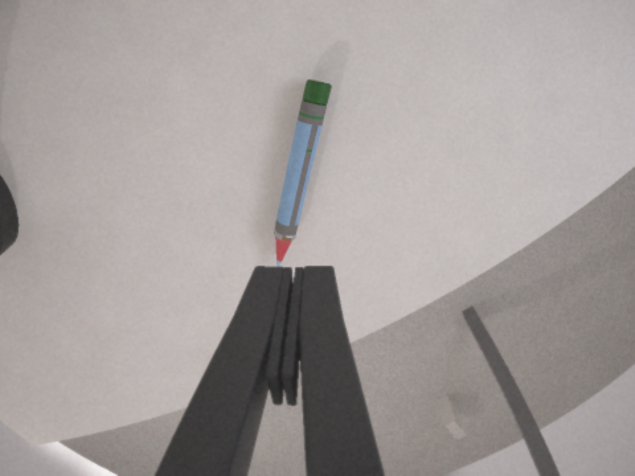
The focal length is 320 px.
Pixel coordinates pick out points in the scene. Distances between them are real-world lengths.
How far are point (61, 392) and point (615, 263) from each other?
261.4 centimetres

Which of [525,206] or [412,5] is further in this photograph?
[525,206]

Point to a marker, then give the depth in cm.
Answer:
(300, 163), 18.4 cm

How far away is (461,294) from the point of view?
1.480 m

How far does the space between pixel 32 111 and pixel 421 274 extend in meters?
0.328

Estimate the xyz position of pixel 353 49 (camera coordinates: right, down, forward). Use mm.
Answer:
(21, -109, 165)

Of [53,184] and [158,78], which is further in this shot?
[53,184]

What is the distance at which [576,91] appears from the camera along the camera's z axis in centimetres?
17.4

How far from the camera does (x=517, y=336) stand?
5.622 feet

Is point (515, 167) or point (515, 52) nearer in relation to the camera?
point (515, 52)

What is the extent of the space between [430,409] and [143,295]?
2383 mm

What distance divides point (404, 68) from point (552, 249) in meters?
1.695

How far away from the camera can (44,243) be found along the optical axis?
0.704 ft

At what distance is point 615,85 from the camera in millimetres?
168

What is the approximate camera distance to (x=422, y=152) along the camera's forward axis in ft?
0.651

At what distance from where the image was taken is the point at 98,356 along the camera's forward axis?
0.944 ft

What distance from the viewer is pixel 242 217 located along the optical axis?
0.706ft

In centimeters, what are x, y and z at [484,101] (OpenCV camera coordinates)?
(11.0, -9.0, 18.1)
